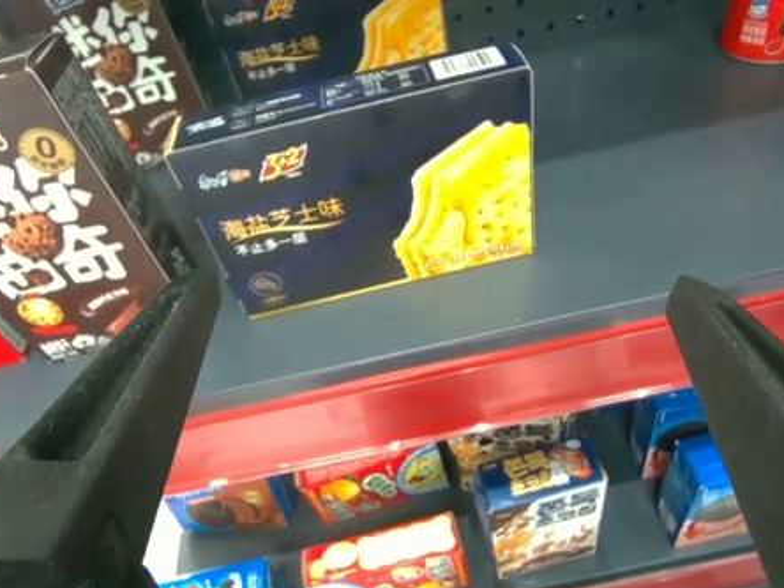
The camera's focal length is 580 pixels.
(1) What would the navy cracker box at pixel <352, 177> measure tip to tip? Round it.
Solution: 0.16 m
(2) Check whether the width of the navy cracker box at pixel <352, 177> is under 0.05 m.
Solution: No
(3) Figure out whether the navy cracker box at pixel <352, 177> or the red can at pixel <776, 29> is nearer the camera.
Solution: The navy cracker box
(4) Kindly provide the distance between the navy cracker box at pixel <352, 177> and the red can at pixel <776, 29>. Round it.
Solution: 0.32 m
